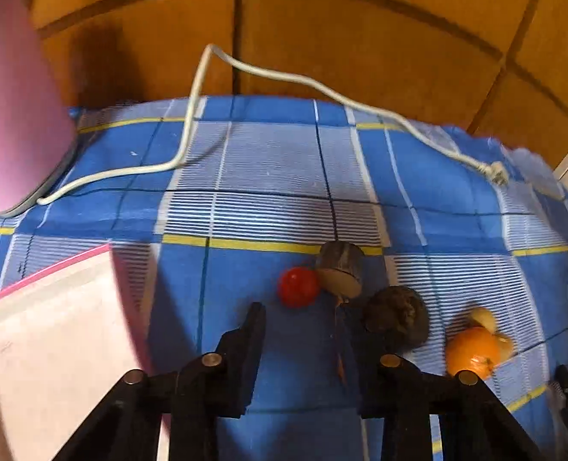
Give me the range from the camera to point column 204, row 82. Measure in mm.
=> It's roughly 291 mm from the lens.
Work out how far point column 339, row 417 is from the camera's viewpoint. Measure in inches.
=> Roughly 4.8 in from the viewpoint.
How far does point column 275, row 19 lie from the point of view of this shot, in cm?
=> Around 23.4 cm.
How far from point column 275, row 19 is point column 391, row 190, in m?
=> 0.239 m
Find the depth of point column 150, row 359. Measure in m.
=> Roughly 0.127 m.
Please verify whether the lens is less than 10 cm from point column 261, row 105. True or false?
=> False.
